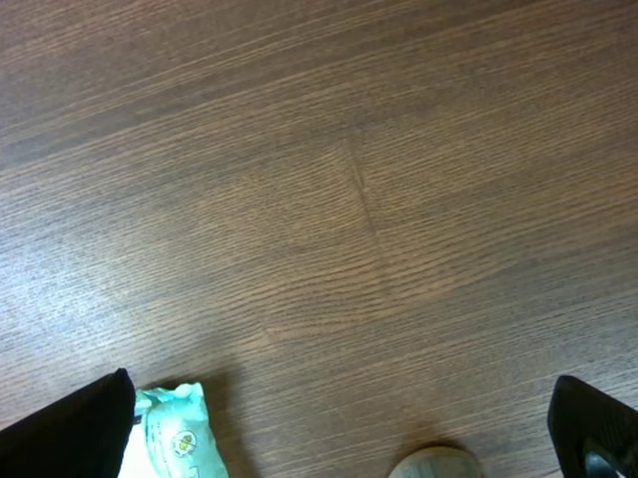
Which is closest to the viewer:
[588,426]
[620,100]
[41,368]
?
[588,426]

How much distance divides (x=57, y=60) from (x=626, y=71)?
332mm

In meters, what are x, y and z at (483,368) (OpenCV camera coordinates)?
(0.094, 0.074, 0.242)

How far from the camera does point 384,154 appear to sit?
9.70 inches

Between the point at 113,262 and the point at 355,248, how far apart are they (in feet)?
0.462

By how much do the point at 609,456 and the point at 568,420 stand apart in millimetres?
13

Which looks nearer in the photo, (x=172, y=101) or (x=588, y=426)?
(x=588, y=426)

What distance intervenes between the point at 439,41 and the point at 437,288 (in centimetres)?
14.3

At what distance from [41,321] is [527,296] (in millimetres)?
282

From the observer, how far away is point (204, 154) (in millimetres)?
253

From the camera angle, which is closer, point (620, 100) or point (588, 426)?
point (588, 426)

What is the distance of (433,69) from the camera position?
24.5 cm

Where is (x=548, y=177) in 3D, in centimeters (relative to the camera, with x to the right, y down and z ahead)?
(13.2, -3.6, 24.0)

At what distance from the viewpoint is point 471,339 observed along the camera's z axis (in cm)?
24.2

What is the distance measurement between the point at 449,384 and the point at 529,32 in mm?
208

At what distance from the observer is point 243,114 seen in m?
0.252

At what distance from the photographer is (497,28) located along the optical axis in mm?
242

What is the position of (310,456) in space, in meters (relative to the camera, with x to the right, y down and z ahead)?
(-0.005, 0.125, 0.248)

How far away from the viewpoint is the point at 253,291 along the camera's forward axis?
9.88 inches

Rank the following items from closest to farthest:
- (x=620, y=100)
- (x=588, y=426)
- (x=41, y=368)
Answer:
(x=588, y=426), (x=620, y=100), (x=41, y=368)

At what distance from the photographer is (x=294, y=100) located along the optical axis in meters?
0.250

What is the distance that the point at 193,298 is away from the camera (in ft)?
0.831

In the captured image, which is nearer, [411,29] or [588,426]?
[588,426]
